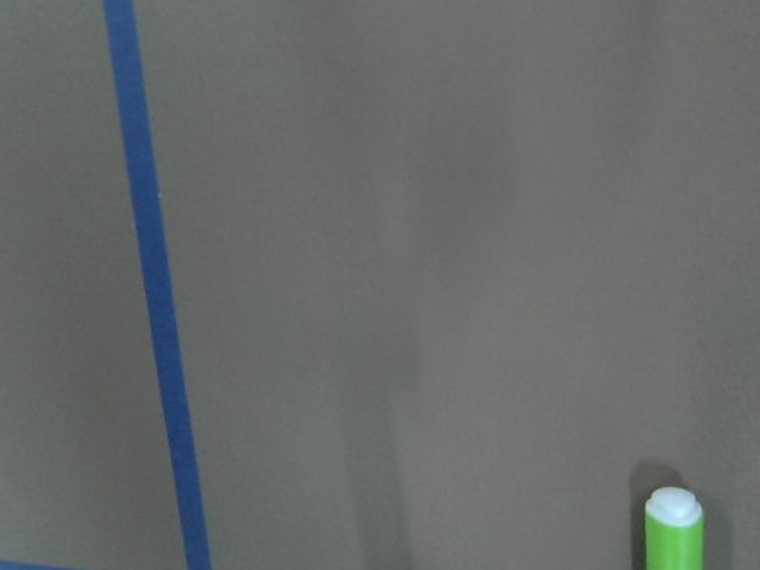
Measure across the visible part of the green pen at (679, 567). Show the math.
Actual size ≈ 1.7 cm
Endpoints: (645, 567), (702, 567)
Size in the image = 702 - 645 = 57 px
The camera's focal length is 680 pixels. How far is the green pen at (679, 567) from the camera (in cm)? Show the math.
Distance = focal length * actual size / size in the image = 680 * 1.7 / 57 = 20.3 cm
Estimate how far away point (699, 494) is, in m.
0.20
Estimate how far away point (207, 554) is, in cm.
25.3
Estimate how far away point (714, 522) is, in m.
0.20
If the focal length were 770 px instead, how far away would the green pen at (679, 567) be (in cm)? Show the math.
Distance = focal length * actual size / size in the image = 770 * 1.7 / 57 = 23.0 cm
